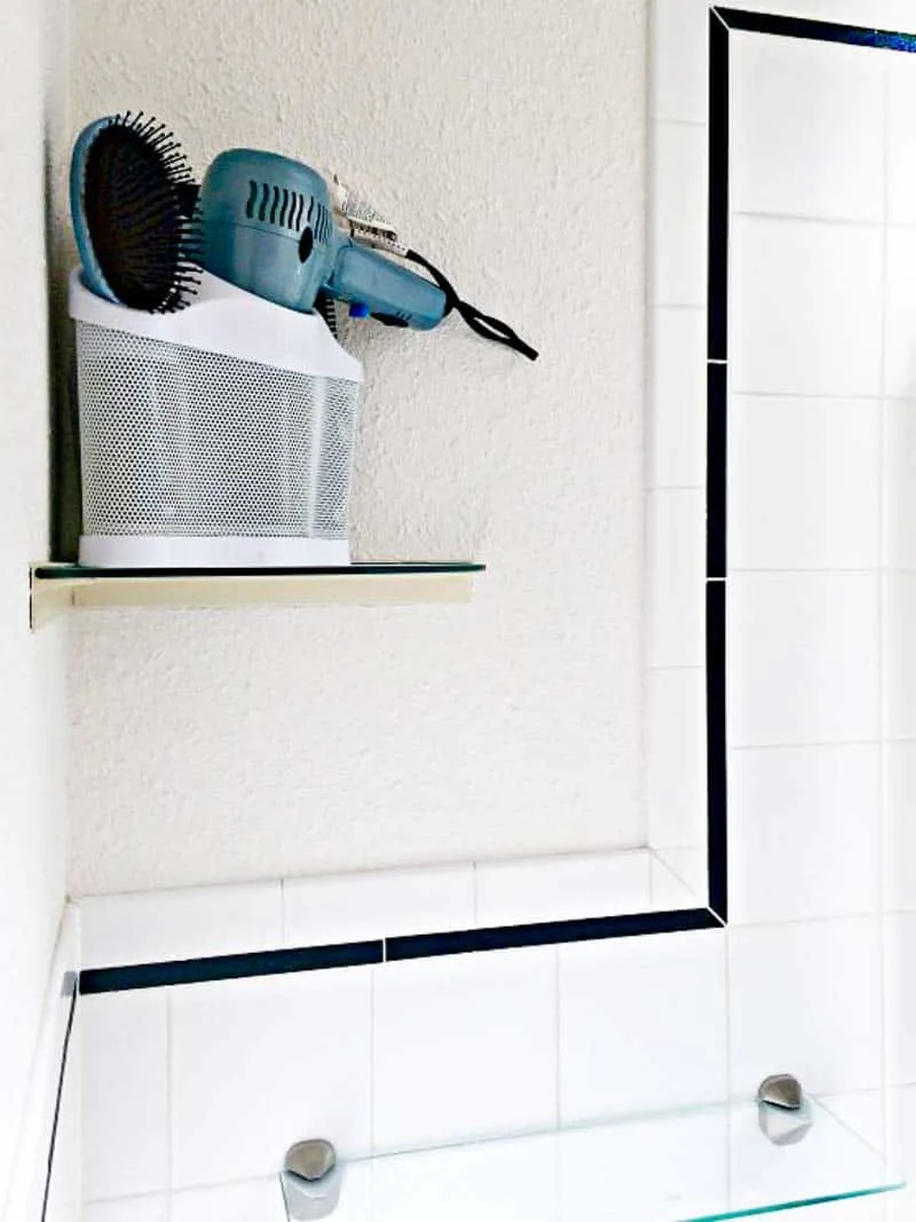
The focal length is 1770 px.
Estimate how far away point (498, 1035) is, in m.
1.355
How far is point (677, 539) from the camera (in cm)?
139.5
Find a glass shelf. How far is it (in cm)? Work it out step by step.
Pixel: (249, 585)
Endpoints: (32, 593), (482, 570)
Span in pixels = √((482 - 32)² + (593 - 570)²) = 451 px
Physical span ≈ 30.1 cm
Distance from the camera = focal length · physical span / span in pixels = 1770 · 30.1 / 451 = 118.1 cm
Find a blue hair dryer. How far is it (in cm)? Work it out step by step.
Pixel: (300, 244)
Endpoints: (200, 186), (435, 325)
Span in pixels = √((435 - 200)² + (325 - 186)²) = 273 px
Physical span ≈ 17.6 cm
Distance from the camera = focal length · physical span / span in pixels = 1770 · 17.6 / 273 = 114.1 cm
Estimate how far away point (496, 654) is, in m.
1.361
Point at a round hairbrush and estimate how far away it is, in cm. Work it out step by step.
Pixel: (135, 214)
Endpoints: (116, 116), (156, 312)
Span in pixels = √((156 - 116)² + (312 - 116)²) = 200 px
Physical span ≈ 12.3 cm
Distance from the camera = focal length · physical span / span in pixels = 1770 · 12.3 / 200 = 108.9 cm
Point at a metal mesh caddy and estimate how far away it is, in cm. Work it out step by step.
Pixel: (212, 434)
Endpoints: (70, 309), (346, 527)
Span in pixels = √((346 - 70)² + (527 - 309)²) = 352 px
Physical span ≈ 22.4 cm
Distance from the camera = focal length · physical span / span in pixels = 1770 · 22.4 / 352 = 112.6 cm
